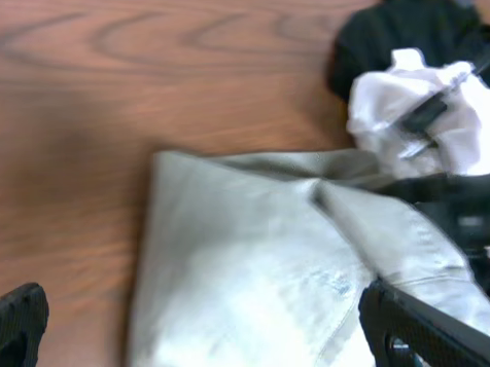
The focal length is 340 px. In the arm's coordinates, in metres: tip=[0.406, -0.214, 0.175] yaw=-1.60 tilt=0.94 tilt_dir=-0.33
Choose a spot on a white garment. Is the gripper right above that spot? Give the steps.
White garment: pixel (380, 89)
Spot straight below the gripper: (114, 319)
Offset right in the image ≈ 0.276 m
Offset up in the image ≈ 0.258 m
Image right, in the arm's axes = (cos(yaw), sin(yaw)) = (cos(-1.60), sin(-1.60)) = (-0.029, -1.000)
Image up, in the arm's axes = (-sin(yaw), cos(yaw)) = (1.000, -0.029)
Move = offset right · image right + offset up · image up = 0.276 · (-0.029, -1.000) + 0.258 · (1.000, -0.029) = (0.250, -0.283) m
New position = tip + move = (0.406, -0.214) + (0.250, -0.283) = (0.656, -0.497) m
Distance to move = √(0.250² + (-0.283)²) = 0.378 m
Lined up (within 0.02 m)? 0.378 ≥ 0.02, so no
